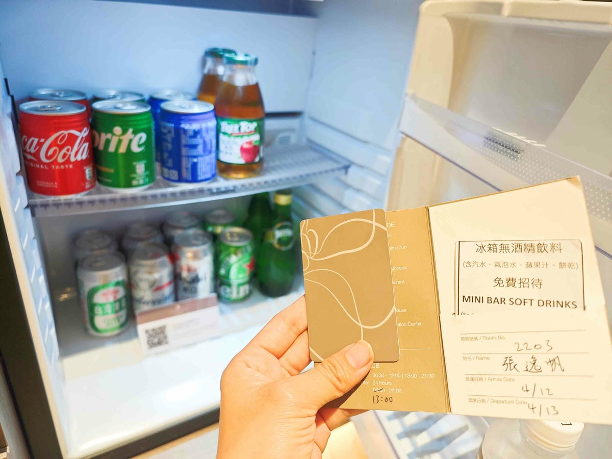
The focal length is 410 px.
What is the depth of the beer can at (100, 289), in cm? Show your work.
Edge pixels: (99, 253), (110, 337)
Actual size ~ 12.8 cm
Apparent size = sqrt((110 - 99)**2 + (337 - 253)**2) = 85 px
Distance from the camera = focal length * actual size / apparent size = 410 * 12.8 / 85 = 61.7 cm
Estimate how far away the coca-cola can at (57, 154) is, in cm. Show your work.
Edge pixels: (57, 100), (57, 196)
Actual size ~ 10.5 cm
Apparent size = 196 - 100 = 96 px
Distance from the camera = focal length * actual size / apparent size = 410 * 10.5 / 96 = 44.8 cm
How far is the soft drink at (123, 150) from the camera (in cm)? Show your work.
Edge pixels: (123, 100), (123, 190)
Actual size ~ 10.6 cm
Apparent size = 190 - 100 = 90 px
Distance from the camera = focal length * actual size / apparent size = 410 * 10.6 / 90 = 48.3 cm
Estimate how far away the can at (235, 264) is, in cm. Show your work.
Edge pixels: (235, 226), (235, 302)
Actual size ~ 13.6 cm
Apparent size = 302 - 226 = 76 px
Distance from the camera = focal length * actual size / apparent size = 410 * 13.6 / 76 = 73.4 cm
